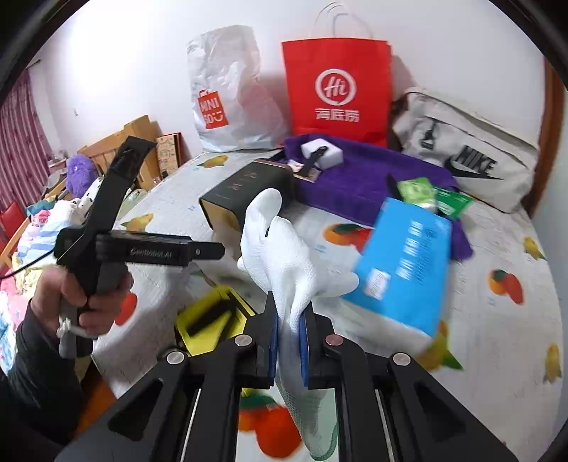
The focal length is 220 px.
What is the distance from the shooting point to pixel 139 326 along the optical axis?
209mm

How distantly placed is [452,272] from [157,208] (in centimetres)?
52.1

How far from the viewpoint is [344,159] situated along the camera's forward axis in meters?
0.435

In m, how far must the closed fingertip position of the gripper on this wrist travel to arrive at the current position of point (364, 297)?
0.066

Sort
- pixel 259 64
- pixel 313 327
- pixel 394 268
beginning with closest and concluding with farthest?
pixel 313 327 < pixel 394 268 < pixel 259 64

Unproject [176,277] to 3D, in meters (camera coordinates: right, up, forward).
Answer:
(-0.148, -0.047, 0.260)

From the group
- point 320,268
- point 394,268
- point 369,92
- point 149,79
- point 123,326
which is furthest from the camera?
point 149,79

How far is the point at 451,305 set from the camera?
19.3 centimetres

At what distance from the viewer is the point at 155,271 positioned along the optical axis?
0.883 ft

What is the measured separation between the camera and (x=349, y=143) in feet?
1.418

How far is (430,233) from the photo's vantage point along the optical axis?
0.634ft

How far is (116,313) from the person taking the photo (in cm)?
15.5

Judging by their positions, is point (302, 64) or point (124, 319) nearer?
point (124, 319)

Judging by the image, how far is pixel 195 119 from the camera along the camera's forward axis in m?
0.492

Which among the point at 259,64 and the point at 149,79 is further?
the point at 149,79

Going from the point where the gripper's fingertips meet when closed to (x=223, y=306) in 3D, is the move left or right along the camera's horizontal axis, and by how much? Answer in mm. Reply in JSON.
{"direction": "left", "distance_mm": 66}

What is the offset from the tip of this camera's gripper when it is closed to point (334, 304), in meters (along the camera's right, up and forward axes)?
(0.037, -0.015, 0.043)

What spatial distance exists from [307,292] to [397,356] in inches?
2.17

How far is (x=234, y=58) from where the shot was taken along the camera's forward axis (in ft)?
1.092

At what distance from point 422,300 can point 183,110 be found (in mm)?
931

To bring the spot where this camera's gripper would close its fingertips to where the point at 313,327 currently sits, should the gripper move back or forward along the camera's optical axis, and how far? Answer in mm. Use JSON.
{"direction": "back", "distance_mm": 39}

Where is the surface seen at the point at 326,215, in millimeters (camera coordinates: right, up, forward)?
(56, 38, 318)

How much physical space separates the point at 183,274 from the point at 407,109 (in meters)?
0.524

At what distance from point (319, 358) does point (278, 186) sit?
25.4cm

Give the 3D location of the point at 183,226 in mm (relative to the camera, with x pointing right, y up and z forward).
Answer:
(-177, 25, 335)

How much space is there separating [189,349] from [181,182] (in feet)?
1.308
